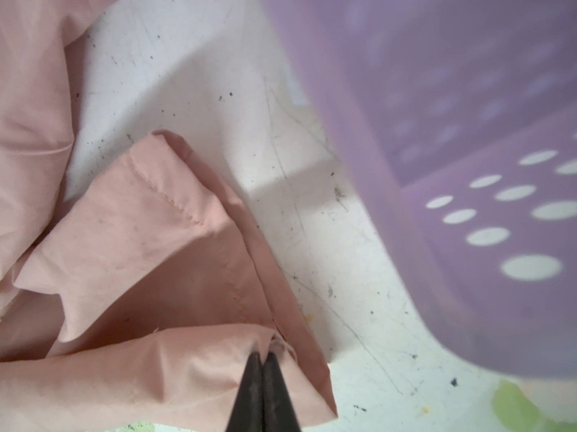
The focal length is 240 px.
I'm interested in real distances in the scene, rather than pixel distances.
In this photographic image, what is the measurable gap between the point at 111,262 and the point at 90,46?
10.8 cm

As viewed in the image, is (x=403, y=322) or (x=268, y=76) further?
(x=403, y=322)

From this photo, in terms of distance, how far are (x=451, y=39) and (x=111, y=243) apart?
6.91 inches

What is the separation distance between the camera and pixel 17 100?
0.111 m

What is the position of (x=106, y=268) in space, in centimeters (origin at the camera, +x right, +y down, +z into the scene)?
(-10.1, 2.7, 12.2)

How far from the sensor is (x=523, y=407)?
0.475 ft

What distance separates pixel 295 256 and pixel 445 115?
91 millimetres

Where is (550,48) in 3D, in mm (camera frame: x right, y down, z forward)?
(92, -56, 101)

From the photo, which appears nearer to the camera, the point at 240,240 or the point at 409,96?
the point at 409,96

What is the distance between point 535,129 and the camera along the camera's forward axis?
10.9 cm

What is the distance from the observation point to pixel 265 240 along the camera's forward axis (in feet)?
0.459

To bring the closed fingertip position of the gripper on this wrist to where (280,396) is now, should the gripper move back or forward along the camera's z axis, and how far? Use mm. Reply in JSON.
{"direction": "back", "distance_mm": 23}

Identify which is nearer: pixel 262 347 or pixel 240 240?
pixel 262 347

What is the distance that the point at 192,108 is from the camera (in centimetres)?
12.5

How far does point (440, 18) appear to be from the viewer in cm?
10.2

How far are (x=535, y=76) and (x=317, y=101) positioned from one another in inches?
3.10

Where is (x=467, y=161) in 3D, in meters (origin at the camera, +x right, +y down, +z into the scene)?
(0.075, -0.021, 0.114)

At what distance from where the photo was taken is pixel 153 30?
11.7 cm

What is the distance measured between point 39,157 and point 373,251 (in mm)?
191

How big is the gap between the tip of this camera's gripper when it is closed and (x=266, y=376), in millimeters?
17

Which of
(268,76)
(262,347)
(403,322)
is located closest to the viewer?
(262,347)

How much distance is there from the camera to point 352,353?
6.04 inches

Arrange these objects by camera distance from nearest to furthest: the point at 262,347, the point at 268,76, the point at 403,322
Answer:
1. the point at 262,347
2. the point at 268,76
3. the point at 403,322

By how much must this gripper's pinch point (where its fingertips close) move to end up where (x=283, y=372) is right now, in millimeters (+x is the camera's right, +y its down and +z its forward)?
(9, 14, 21)

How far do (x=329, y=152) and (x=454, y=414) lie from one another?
166 millimetres

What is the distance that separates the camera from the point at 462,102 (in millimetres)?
109

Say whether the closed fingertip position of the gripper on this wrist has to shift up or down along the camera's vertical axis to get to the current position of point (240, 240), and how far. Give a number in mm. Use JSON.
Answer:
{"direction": "up", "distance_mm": 42}
